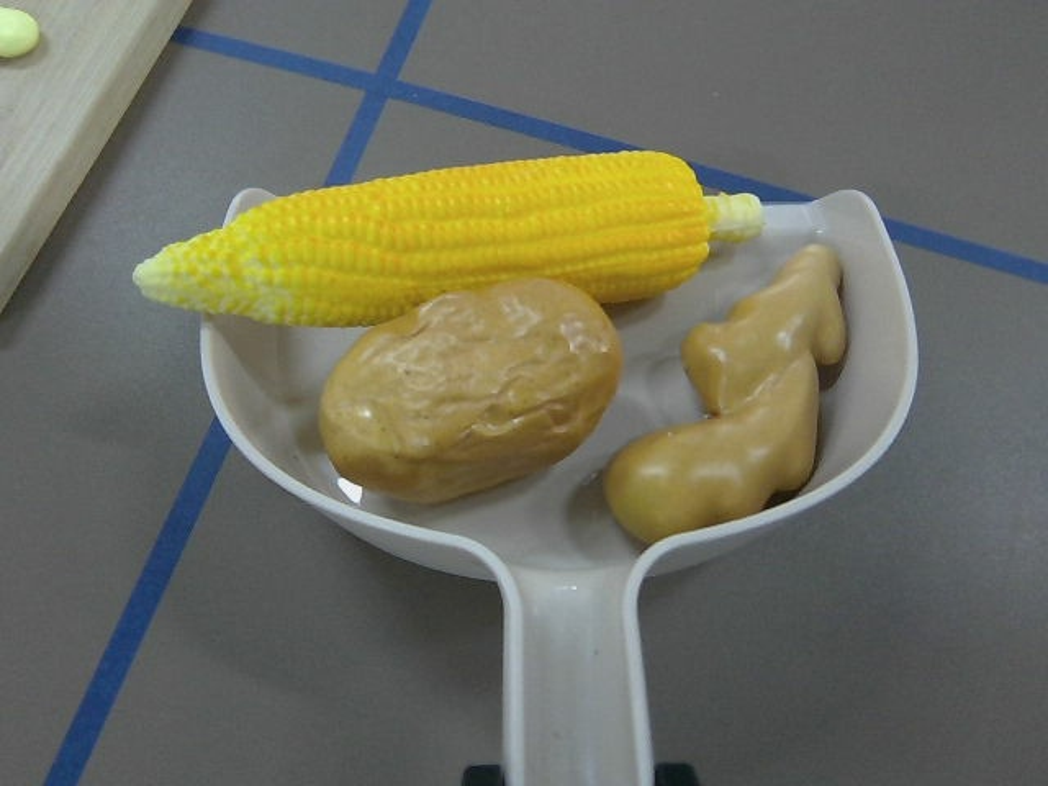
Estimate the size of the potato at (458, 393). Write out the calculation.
Actual size ≈ 8.6 cm
Endpoints: (323, 441), (618, 338)
Size in pixels = √((618 − 323)² + (441 − 338)²) = 312 px
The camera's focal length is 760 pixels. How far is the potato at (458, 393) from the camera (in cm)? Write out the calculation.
Distance from the camera = focal length × actual size / size in pixels = 760 × 8.6 / 312 = 20.9 cm
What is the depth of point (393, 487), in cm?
20.8
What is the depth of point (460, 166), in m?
0.316
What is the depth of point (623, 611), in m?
0.166
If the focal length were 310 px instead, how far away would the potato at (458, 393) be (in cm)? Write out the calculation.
Distance from the camera = focal length × actual size / size in pixels = 310 × 8.6 / 312 = 8.5 cm
